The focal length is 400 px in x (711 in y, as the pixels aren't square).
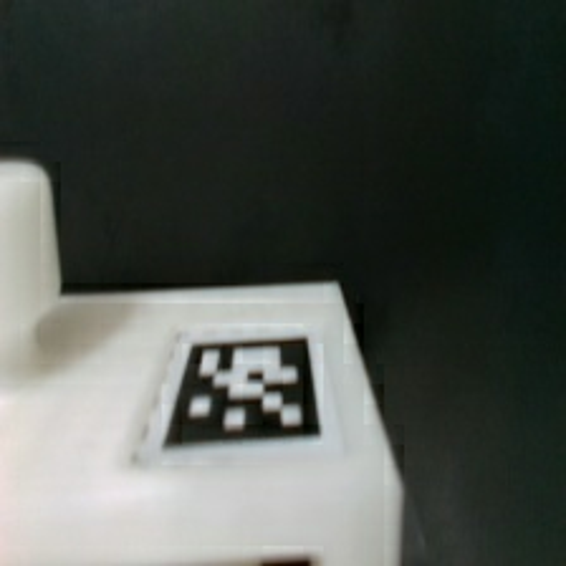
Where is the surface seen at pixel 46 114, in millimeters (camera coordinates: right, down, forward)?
(-52, -20, 87)

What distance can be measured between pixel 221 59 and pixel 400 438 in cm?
6.7

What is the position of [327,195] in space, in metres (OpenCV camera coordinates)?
(0.009, -0.011, 0.092)

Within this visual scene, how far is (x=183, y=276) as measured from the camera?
93 millimetres

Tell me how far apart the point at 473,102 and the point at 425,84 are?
11 millimetres

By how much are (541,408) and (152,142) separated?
102 millimetres

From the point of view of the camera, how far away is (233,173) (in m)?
0.090

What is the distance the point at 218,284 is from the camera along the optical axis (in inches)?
3.69

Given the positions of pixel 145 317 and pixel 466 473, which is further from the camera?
pixel 466 473

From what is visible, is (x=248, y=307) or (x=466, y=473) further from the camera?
(x=466, y=473)

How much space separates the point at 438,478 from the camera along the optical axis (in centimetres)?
10.4

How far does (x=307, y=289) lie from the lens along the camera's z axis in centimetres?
9.2

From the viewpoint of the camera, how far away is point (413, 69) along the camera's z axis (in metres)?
0.089

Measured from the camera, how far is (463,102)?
0.091 meters

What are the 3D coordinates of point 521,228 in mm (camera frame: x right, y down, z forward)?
(56, -7, 95)

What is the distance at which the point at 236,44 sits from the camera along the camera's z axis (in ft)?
0.284

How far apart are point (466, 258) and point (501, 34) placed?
0.029 metres

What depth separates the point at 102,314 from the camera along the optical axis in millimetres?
81

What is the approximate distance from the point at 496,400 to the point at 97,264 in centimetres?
9.9

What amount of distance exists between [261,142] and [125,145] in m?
0.030
